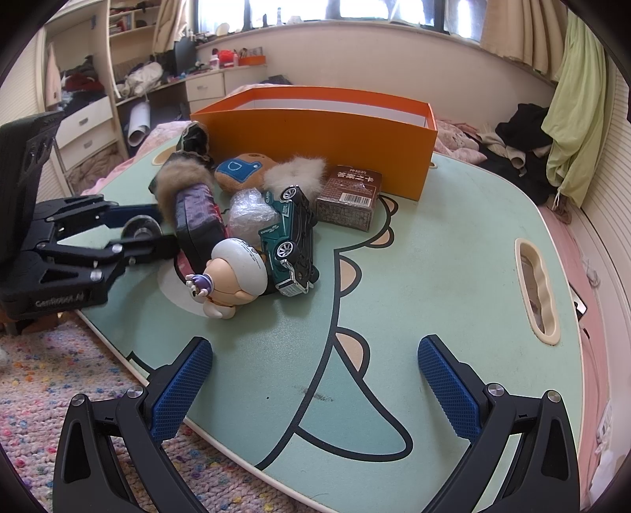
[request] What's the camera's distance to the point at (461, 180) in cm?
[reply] 22.7 cm
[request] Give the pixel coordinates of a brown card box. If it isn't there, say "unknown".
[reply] (349, 197)
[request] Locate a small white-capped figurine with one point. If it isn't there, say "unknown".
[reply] (233, 276)
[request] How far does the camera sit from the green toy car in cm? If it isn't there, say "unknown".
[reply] 12.0 cm
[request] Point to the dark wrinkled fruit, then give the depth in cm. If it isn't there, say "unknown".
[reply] unknown
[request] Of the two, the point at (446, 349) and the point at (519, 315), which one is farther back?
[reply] the point at (519, 315)
